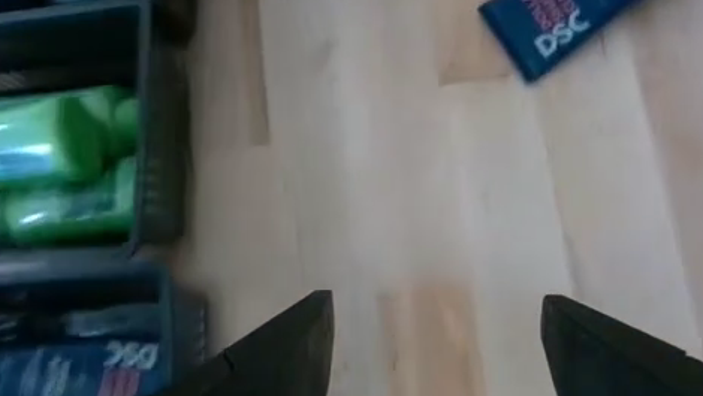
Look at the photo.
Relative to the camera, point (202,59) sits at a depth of 27.6 centimeters.
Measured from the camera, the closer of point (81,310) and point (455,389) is point (455,389).
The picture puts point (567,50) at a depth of 22.1 centimeters.
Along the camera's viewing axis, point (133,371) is 23.0 centimeters out.
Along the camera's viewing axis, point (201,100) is 27.1 centimeters out.
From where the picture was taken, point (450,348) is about 21.4 centimeters away.
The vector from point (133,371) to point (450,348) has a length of 14.8 centimeters.
